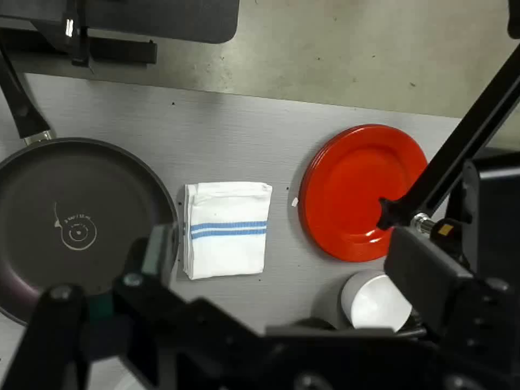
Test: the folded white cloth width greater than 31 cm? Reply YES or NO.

NO

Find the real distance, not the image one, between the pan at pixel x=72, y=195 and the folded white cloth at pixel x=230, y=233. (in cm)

26.8

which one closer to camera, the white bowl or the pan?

pan

